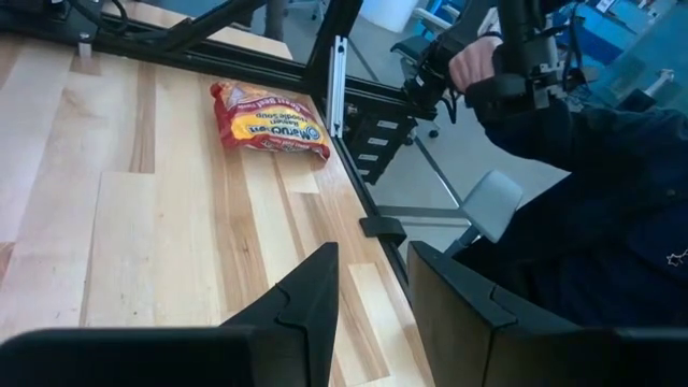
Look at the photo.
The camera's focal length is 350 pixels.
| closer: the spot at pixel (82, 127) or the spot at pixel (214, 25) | spot at pixel (82, 127) |
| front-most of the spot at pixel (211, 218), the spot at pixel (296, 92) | spot at pixel (211, 218) |
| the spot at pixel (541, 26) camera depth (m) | 0.389 |
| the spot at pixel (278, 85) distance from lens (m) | 0.556 |
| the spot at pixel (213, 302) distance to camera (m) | 0.277 |
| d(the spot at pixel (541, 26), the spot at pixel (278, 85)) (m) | 0.368 |
